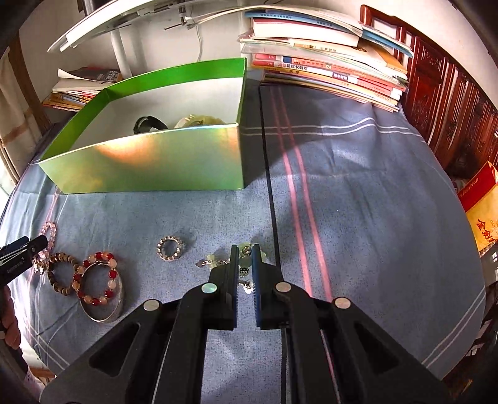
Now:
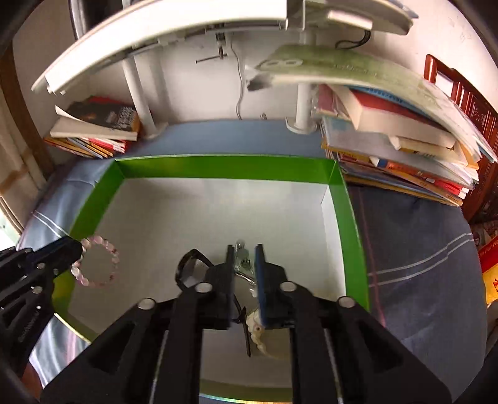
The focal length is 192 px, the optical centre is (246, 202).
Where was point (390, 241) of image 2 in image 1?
[305, 111]
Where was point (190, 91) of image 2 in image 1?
[162, 53]
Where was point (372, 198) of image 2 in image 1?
[291, 90]
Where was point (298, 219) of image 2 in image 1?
[226, 103]
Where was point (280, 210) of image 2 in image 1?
[214, 100]
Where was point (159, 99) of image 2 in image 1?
[138, 62]
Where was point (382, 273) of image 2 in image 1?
[297, 127]
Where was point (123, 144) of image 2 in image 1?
hidden
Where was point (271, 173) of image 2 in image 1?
[204, 74]
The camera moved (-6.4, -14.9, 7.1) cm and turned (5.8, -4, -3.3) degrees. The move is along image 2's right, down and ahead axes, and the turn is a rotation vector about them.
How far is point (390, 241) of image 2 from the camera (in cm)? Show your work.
Same point in image 1: (305, 111)
Lens distortion: too large to triangulate
Depth by eye ≈ 18.1 cm
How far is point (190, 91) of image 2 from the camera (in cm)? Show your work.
Same point in image 1: (162, 53)
Lens distortion: too large to triangulate
Depth by eye ≈ 37.7 cm
